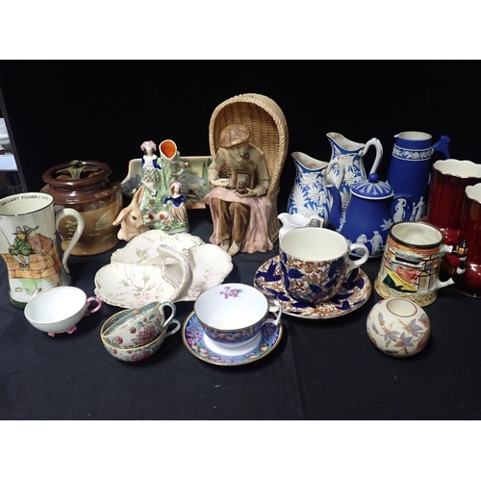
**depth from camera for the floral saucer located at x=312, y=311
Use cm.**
106 cm

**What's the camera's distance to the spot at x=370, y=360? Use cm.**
102 cm

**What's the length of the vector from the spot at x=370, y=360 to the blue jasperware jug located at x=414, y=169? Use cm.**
38 cm

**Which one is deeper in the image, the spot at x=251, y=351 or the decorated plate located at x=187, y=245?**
the decorated plate located at x=187, y=245

